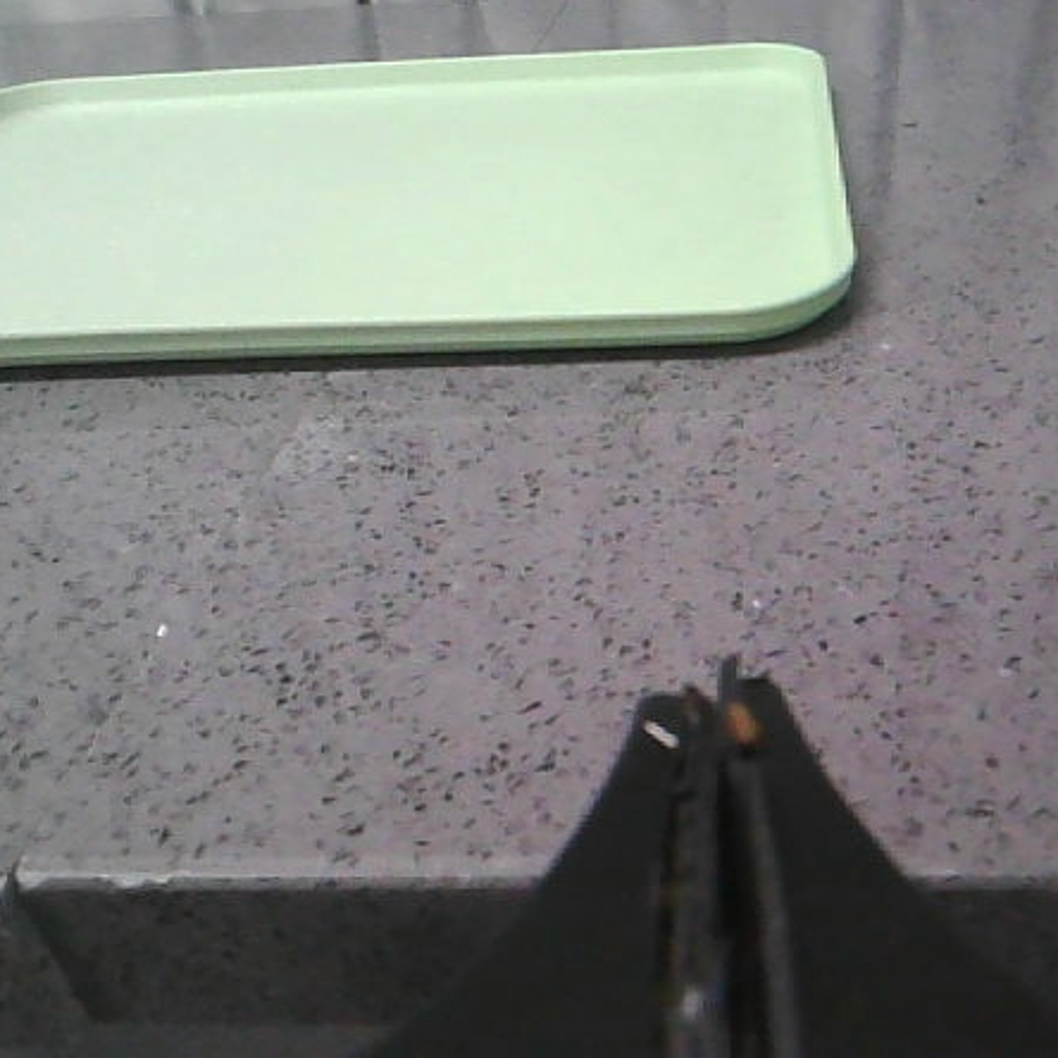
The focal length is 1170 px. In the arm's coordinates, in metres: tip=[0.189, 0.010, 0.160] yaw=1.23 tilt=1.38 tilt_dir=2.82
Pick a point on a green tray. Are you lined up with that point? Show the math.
Green tray: pixel (632, 194)
Spot straight below the gripper: below the image
Gap right in the image ≈ -0.029 m
Gap up in the image ≈ 0.313 m
Image right, in the arm's axes = (cos(yaw), sin(yaw)) = (cos(1.23), sin(1.23)) = (0.334, 0.942)
Image up, in the arm's axes = (-sin(yaw), cos(yaw)) = (-0.942, 0.334)
Move = gap right * image right + gap up * image up = -0.029 * (0.334, 0.942) + 0.313 * (-0.942, 0.334) = (-0.305, 0.077) m
New position = tip + move = (0.189, 0.010) + (-0.305, 0.077) = (-0.116, 0.087) m
Distance to move = sqrt((-0.305)^2 + 0.077^2) = 0.315 m
Lined up (within 0.02 m)? 0.315 >= 0.02, so no
